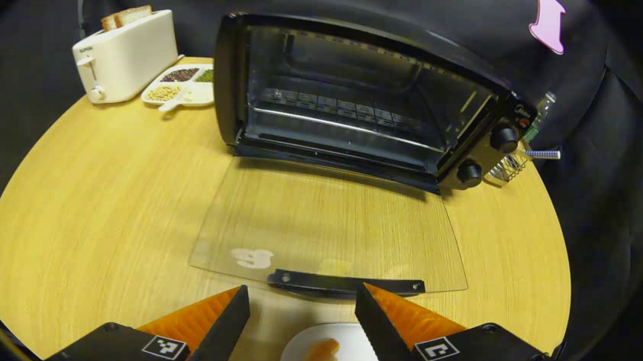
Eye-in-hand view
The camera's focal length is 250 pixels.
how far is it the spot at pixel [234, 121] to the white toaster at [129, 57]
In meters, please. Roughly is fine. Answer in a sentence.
The distance is about 0.27 m.
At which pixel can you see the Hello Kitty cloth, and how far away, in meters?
This photo doesn't show any Hello Kitty cloth.
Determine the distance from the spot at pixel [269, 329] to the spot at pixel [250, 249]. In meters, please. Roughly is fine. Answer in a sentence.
That's roughly 0.09 m.
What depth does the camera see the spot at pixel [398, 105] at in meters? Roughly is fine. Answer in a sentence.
Its depth is about 0.40 m.
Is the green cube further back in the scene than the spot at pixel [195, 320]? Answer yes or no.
I don't see a green cube.
